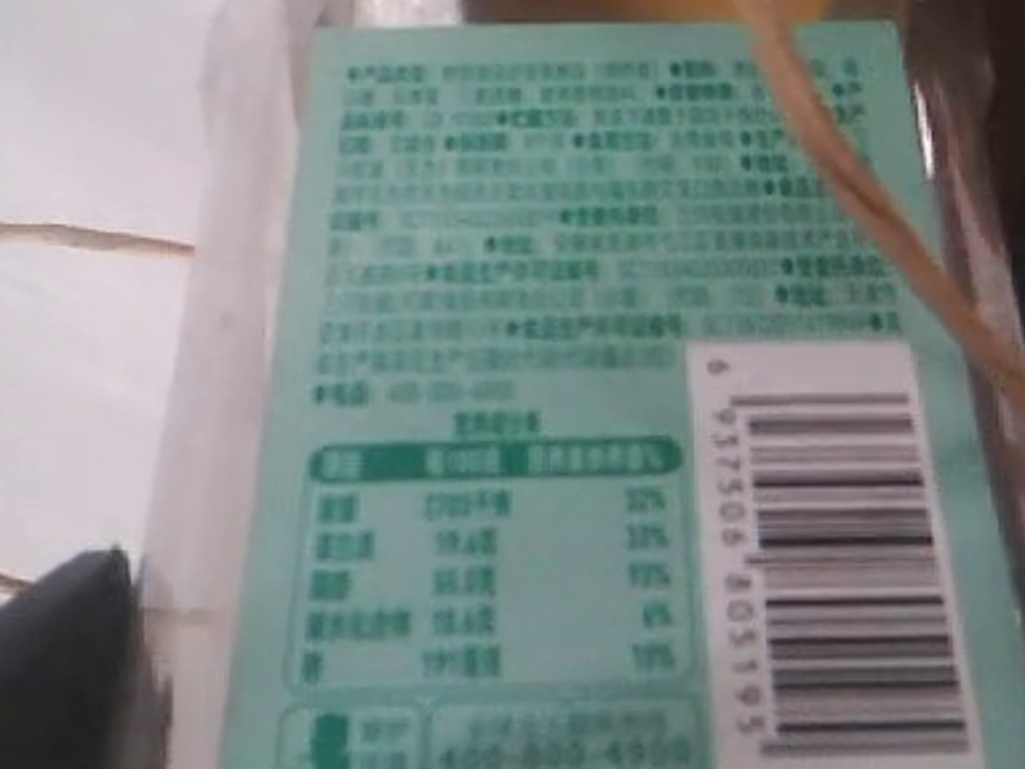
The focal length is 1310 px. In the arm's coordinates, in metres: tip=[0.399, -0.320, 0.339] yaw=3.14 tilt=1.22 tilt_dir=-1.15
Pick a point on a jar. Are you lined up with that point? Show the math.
Jar: at (631, 372)
Spot straight below the gripper: (614, 635)
Gap right in the image: about 0.022 m
Gap up in the image: about 0.009 m
Image right, in the arm's axes = (cos(yaw), sin(yaw)) = (cos(3.14), sin(3.14)) = (-1.000, 0.002)
Image up, in the arm's axes = (-sin(yaw), cos(yaw)) = (-0.002, -1.000)
Move = gap right * image right + gap up * image up = 0.022 * (-1.000, 0.002) + 0.009 * (-0.002, -1.000) = (-0.022, -0.009) m
Goal = tip + move = (0.399, -0.320) + (-0.022, -0.009) = (0.377, -0.329) m
Length of the move = sqrt((-0.022)^2 + (-0.009)^2) = 0.024 m
Lined up (within 0.02 m)? 0.024 >= 0.02, so no
